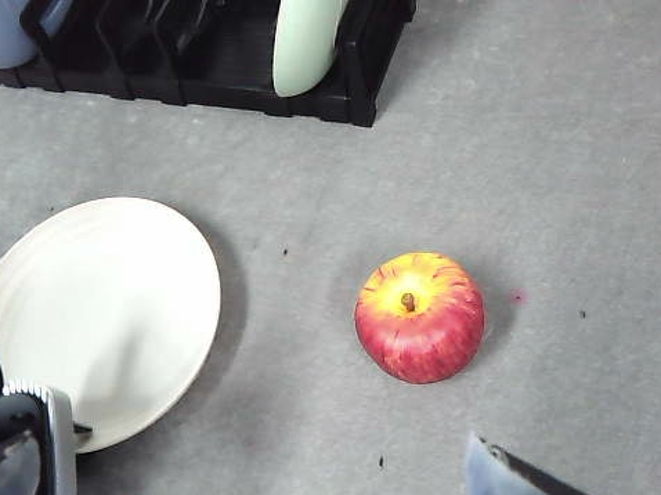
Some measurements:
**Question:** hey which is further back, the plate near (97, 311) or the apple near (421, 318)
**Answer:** The plate is the farther one.

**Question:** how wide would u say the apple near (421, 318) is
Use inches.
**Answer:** 2.8 inches

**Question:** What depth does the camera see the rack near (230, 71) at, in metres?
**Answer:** Close to 0.528 metres.

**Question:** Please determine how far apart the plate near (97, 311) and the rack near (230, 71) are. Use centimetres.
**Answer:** The distance is about 23.3 centimetres.

